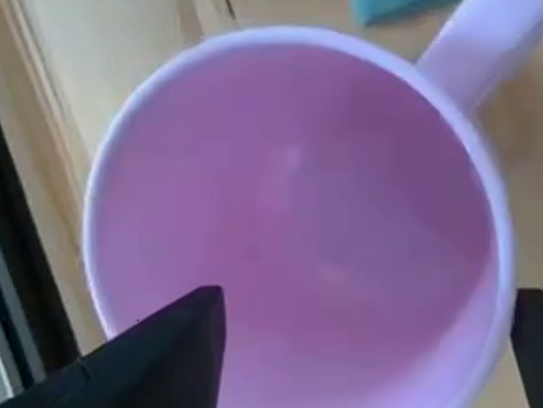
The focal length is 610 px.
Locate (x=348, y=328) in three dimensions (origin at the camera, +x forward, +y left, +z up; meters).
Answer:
(0.154, -0.020, -0.032)

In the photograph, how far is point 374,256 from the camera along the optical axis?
0.161m

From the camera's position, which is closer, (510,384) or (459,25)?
(459,25)

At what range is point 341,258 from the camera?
163 millimetres

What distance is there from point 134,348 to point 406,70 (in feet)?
0.206

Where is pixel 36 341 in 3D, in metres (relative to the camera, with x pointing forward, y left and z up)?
(0.256, 0.095, -0.056)

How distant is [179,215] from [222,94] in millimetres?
32

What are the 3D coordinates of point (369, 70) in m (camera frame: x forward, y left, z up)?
(0.123, -0.020, 0.027)

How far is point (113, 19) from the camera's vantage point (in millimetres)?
233

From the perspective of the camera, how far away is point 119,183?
0.136m

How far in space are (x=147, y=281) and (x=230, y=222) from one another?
26mm

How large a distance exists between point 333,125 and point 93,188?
60mm

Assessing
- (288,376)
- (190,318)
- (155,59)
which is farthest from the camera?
(155,59)

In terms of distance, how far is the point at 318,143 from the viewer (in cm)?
15.8

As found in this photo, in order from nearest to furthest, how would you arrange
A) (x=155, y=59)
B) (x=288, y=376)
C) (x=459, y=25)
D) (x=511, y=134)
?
(x=459, y=25) → (x=288, y=376) → (x=511, y=134) → (x=155, y=59)

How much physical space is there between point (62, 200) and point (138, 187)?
5.02 inches

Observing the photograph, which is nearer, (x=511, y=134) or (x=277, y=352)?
(x=277, y=352)

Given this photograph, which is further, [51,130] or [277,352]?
[51,130]

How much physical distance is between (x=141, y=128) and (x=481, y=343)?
3.21 inches

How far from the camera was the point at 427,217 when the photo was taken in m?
0.157

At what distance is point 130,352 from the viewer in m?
0.079

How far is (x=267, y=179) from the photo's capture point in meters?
0.160

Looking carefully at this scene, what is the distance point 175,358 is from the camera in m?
0.081
